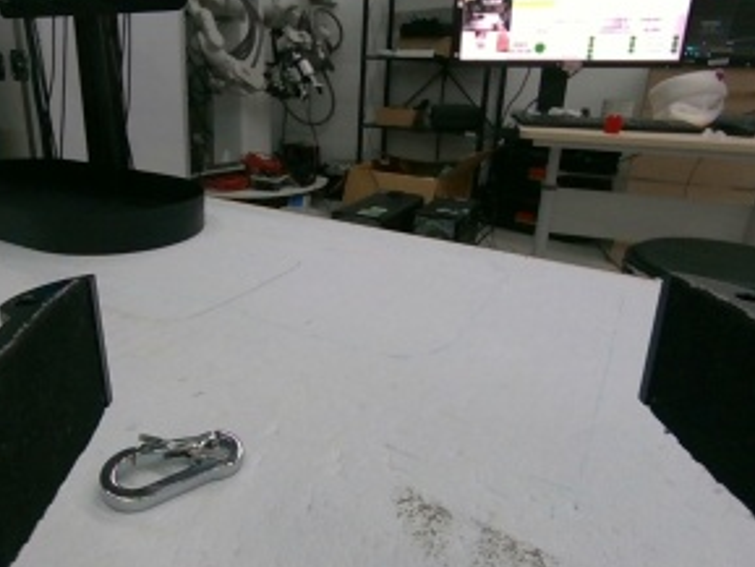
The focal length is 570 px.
<question>What is the longest dimension of the small silver metal carabiner clip (meters)? Digits only.</question>
<answer>0.045</answer>
<question>What's the depth to the small silver metal carabiner clip (meters)? Digits only.</question>
<answer>0.201</answer>
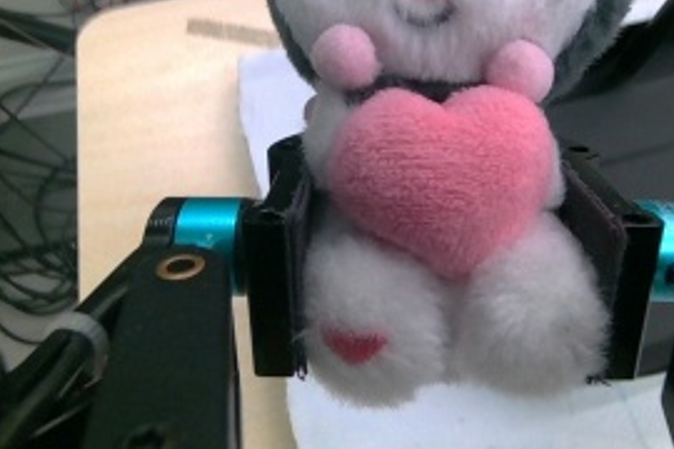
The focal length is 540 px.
<question>What's the depth to the pink heart at pixel (438, 180) (meters)? Digits only.</question>
<answer>0.057</answer>
